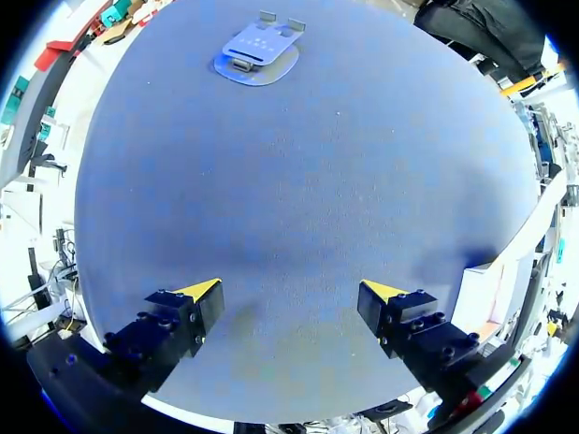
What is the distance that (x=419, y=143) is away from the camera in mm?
177

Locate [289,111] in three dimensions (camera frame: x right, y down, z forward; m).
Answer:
(0.000, -0.096, 0.162)

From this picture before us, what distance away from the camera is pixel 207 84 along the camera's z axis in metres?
0.153

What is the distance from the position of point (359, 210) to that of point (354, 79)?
0.145m

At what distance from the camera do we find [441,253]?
0.181 metres

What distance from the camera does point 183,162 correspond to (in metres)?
0.153

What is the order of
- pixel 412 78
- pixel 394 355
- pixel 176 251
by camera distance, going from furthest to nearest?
1. pixel 412 78
2. pixel 176 251
3. pixel 394 355

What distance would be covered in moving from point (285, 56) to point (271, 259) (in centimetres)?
20.8

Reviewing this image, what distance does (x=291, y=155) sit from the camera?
16.3 cm

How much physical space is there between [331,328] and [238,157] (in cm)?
18.2

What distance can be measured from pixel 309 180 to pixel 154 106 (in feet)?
0.594

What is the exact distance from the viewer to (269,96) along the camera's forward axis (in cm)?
16.0

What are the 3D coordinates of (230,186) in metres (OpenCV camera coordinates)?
(-0.049, -0.025, 0.158)

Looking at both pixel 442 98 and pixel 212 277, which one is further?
pixel 442 98

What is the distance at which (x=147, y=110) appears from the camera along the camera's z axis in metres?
0.147

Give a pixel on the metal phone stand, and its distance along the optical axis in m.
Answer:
[257, 56], 0.140 m

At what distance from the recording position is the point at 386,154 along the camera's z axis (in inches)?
6.78

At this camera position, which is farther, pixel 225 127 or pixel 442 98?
pixel 442 98
